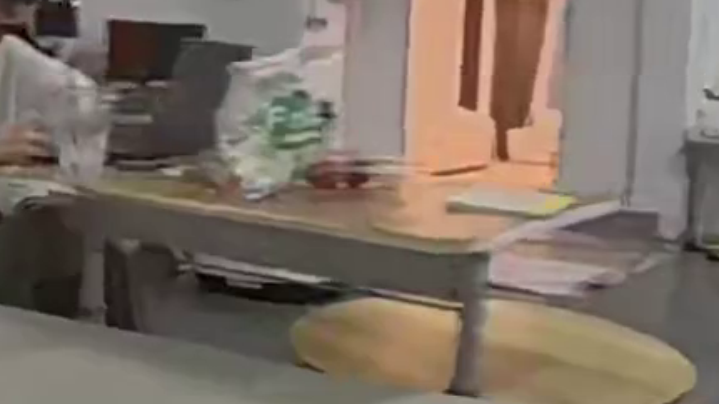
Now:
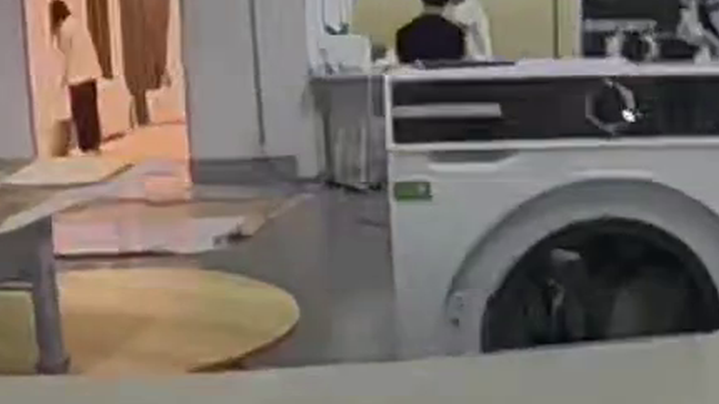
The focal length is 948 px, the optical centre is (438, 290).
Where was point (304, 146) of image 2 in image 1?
[669, 206]
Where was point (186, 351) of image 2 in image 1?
[587, 396]
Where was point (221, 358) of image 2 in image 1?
out of view
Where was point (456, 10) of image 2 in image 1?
out of view
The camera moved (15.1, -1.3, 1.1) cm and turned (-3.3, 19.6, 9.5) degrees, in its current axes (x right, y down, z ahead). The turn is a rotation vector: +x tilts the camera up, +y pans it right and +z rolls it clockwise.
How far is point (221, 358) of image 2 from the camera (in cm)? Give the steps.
In image 1: out of view, so can't triangulate
Depth ≈ 151.5 cm
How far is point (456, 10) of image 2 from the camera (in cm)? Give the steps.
In image 1: out of view, so can't triangulate
Depth ≈ 606.0 cm
